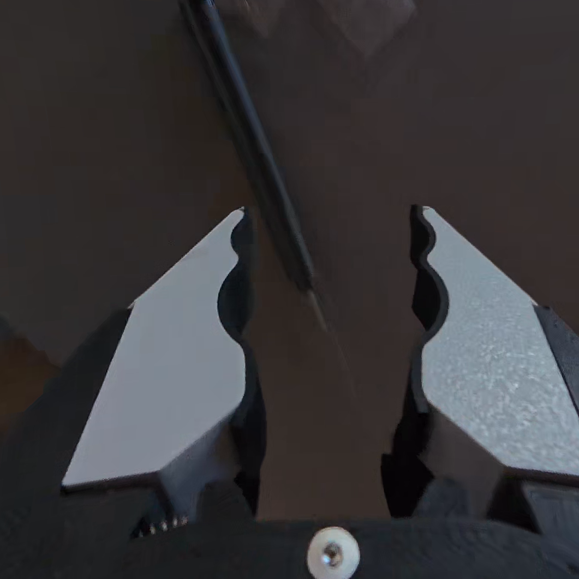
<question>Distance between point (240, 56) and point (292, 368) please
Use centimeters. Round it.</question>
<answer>17 centimeters</answer>
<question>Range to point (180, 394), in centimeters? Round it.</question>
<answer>8 centimeters</answer>
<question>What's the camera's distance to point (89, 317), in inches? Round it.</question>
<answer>10 inches</answer>
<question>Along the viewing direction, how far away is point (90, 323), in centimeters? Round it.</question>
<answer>25 centimeters</answer>
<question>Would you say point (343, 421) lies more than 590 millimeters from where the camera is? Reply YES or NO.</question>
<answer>NO</answer>
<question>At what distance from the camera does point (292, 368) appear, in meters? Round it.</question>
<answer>0.27 meters</answer>
